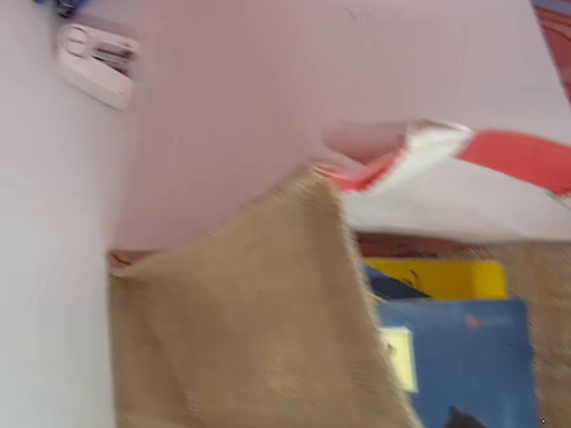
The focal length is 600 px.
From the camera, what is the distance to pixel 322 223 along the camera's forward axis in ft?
0.73

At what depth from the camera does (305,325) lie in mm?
248

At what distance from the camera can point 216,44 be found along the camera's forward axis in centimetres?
49.6

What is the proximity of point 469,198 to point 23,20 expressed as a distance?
31.4cm

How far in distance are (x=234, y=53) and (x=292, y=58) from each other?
2.43 inches

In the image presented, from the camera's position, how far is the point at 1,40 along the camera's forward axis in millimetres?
385

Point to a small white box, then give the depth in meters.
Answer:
(99, 60), 0.405 meters

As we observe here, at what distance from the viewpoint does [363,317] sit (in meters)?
0.22

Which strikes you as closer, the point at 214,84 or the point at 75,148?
the point at 75,148

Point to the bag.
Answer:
(265, 406)

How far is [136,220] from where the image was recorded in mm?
422

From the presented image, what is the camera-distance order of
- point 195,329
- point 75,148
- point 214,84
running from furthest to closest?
point 214,84 > point 75,148 > point 195,329

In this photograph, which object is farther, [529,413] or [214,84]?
[214,84]

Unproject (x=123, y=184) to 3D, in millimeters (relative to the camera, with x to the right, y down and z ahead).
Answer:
(-118, -20, 421)

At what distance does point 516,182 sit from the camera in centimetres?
31.6

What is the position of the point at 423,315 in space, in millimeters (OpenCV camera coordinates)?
(72, 50, 377)

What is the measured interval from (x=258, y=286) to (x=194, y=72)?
0.856 ft

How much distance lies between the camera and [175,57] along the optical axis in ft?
1.54

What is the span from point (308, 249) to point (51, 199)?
22.8 centimetres
